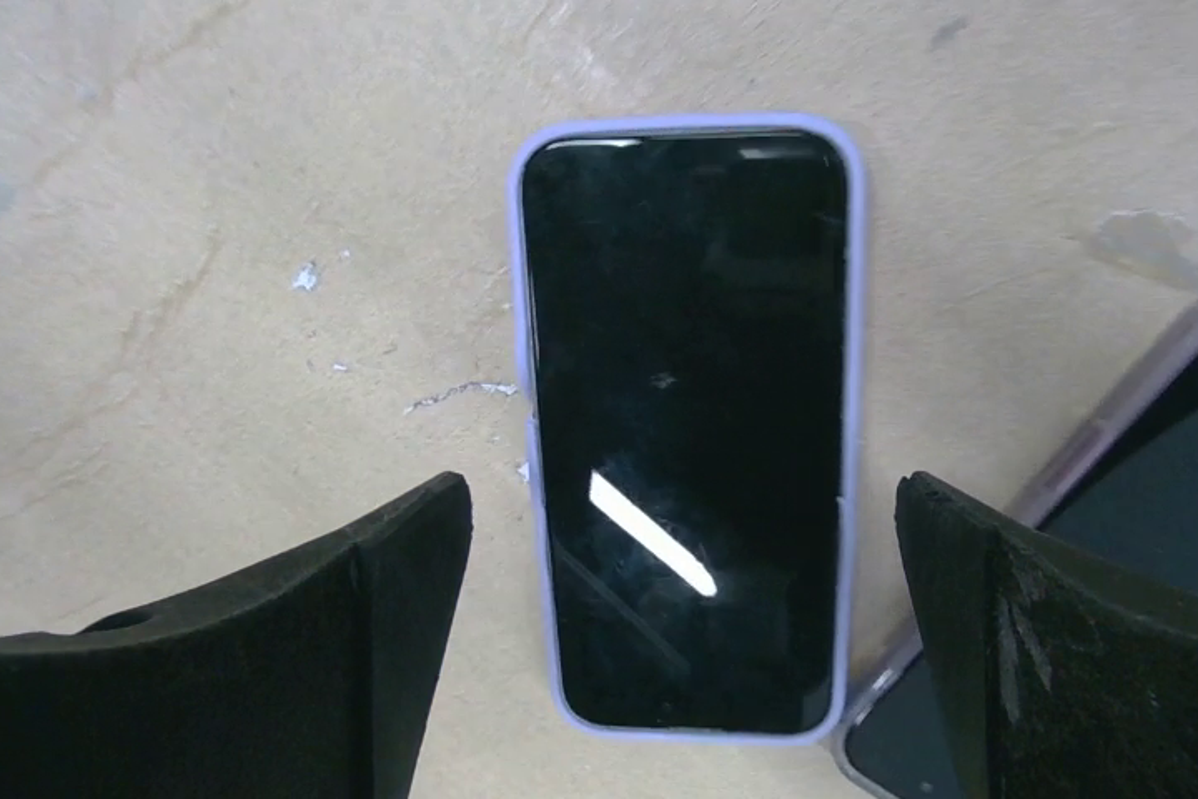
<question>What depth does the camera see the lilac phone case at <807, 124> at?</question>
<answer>154 millimetres</answer>
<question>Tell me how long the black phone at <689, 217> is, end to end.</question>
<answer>153 millimetres</answer>
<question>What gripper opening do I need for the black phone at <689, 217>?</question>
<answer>75 millimetres</answer>
